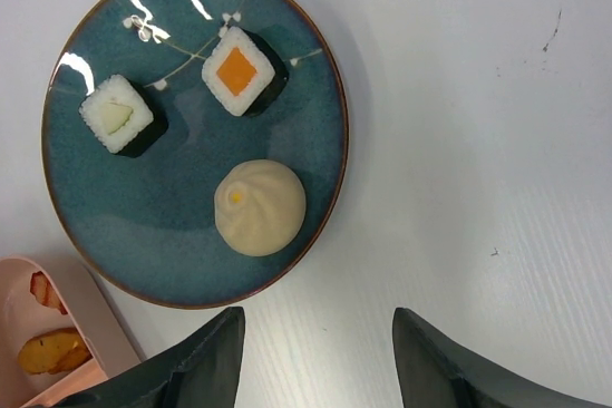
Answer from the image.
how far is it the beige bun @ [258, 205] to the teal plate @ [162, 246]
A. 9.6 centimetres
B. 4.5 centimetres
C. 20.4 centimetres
A. 9.6 centimetres
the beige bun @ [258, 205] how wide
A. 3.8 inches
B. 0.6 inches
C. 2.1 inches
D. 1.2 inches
C. 2.1 inches
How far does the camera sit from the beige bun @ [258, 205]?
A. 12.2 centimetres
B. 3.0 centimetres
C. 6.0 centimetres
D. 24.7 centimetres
D. 24.7 centimetres
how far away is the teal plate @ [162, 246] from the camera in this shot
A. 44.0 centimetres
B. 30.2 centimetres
B. 30.2 centimetres
